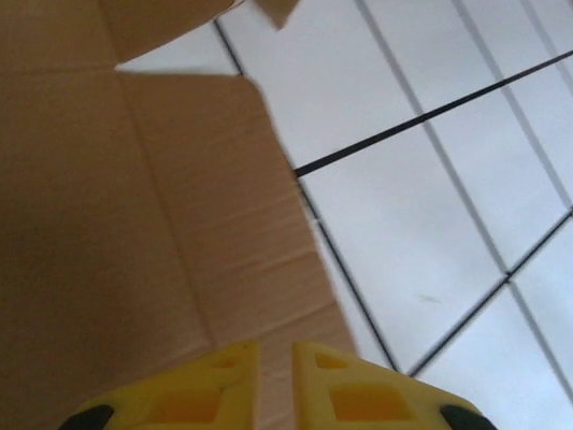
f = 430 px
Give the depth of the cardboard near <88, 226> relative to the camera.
0.135 m.
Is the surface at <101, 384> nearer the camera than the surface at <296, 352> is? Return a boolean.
False
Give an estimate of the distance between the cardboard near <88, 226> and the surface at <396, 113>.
0.166 m.
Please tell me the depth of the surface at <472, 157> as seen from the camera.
0.255 m.
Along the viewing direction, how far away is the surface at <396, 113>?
0.230 m.
